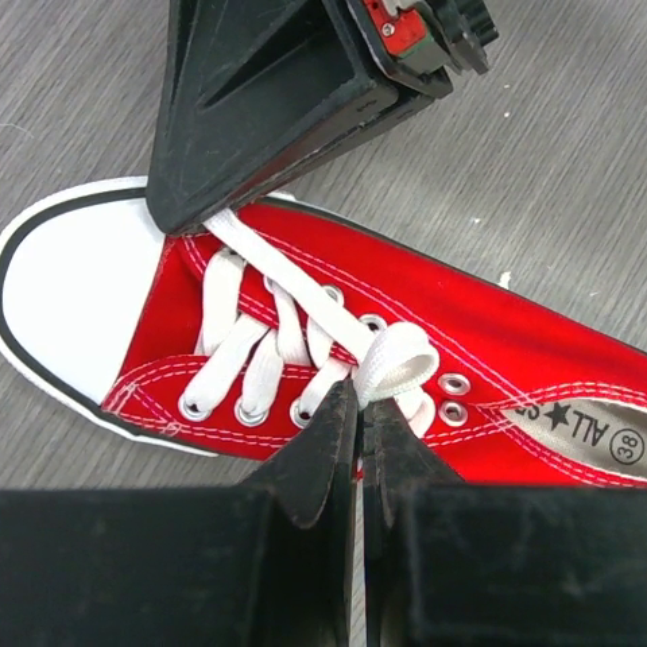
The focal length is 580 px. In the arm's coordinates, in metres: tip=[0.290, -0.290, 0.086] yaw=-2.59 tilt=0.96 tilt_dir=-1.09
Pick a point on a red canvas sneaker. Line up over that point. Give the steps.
Red canvas sneaker: pixel (190, 336)
Going straight down, the gripper lands at: (340, 389)
Gap right in the picture ≈ -0.047 m
Gap up in the picture ≈ 0.017 m
Picture right, in the arm's axes = (cos(yaw), sin(yaw)) = (cos(-2.59), sin(-2.59)) = (-0.852, -0.524)
Picture up, in the arm's axes = (-sin(yaw), cos(yaw)) = (0.524, -0.852)
Move = gap right × picture right + gap up × picture up = -0.047 × (-0.852, -0.524) + 0.017 × (0.524, -0.852) = (0.049, 0.010) m
Target = tip + move = (0.290, -0.290) + (0.049, 0.010) = (0.339, -0.280) m
Length of the move = √(0.049² + 0.010²) = 0.050 m
Lined up before the move (within 0.02 m)? 0.050 ≥ 0.02, so no
